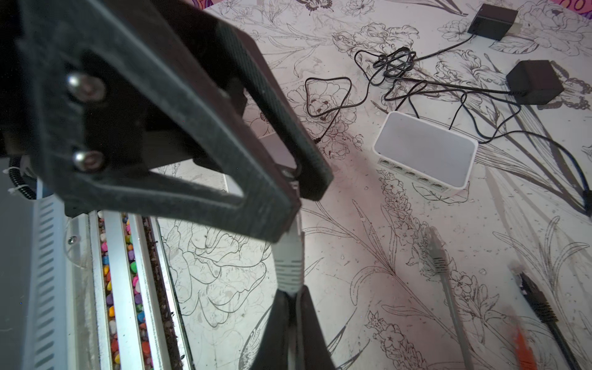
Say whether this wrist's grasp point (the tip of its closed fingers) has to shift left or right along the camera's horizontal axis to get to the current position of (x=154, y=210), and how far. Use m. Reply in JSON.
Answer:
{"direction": "left", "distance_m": 0.040}

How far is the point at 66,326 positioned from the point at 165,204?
0.942 feet

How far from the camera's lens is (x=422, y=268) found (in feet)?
0.700

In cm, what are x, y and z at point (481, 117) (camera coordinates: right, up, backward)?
(25.4, 7.7, -27.7)

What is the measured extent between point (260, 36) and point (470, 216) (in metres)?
0.419

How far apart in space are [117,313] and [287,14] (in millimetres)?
510

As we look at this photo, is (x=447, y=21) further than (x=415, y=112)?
Yes

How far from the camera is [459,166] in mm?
230

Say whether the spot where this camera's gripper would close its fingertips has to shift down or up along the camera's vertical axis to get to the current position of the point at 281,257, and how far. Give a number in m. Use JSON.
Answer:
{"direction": "up", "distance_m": 0.022}

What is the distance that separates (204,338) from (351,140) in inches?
10.64

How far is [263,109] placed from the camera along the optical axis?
0.289ft

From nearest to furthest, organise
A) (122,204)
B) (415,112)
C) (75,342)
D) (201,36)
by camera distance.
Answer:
(122,204) < (201,36) < (75,342) < (415,112)

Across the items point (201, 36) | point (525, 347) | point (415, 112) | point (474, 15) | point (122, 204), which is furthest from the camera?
point (474, 15)

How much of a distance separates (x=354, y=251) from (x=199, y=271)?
17.3cm

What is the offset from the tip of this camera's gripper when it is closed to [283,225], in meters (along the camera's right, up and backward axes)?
(-0.001, 0.039, 0.039)

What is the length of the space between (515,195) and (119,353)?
0.449m

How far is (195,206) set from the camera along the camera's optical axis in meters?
0.061

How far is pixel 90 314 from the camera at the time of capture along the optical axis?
0.735 ft

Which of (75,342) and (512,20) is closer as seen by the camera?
(75,342)

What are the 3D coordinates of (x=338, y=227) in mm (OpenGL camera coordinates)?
(55, -51, -238)

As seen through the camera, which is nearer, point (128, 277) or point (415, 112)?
point (128, 277)

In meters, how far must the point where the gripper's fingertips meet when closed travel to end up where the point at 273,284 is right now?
0.138

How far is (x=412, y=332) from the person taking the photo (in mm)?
193

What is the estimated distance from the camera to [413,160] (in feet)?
0.780

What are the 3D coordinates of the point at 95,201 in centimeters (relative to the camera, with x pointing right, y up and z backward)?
(-6.1, -0.6, -6.5)

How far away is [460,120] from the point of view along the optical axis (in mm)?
278

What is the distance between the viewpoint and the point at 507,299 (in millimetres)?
196
